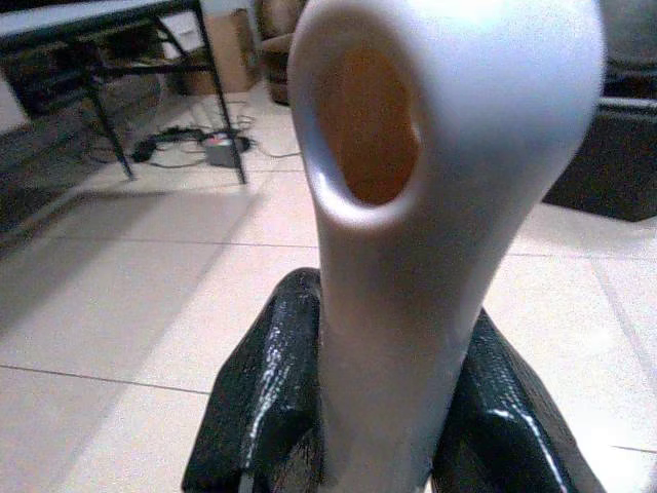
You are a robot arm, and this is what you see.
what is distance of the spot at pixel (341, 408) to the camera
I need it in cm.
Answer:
Around 6.1 cm
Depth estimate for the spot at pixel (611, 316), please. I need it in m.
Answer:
Around 0.866 m
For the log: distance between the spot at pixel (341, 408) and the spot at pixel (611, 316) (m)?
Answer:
Around 0.999 m
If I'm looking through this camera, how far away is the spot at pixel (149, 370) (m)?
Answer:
Around 0.879 m
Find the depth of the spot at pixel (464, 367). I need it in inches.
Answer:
Around 2.5 in
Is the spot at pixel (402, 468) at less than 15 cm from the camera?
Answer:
Yes
